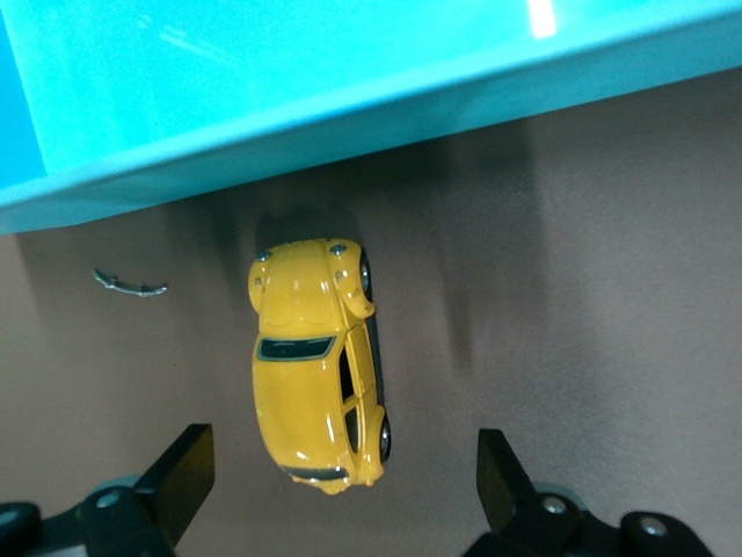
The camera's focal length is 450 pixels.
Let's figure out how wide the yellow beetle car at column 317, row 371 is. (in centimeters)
Around 5.0 centimeters across.

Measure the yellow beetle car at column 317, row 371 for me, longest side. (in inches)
It comes to about 4.0 inches.

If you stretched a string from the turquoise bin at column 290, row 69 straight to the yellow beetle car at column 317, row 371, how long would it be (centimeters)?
I'd say 12.1 centimeters.

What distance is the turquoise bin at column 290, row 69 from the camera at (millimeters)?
Approximately 181 millimeters.

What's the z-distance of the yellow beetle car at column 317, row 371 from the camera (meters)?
Its depth is about 0.160 meters.

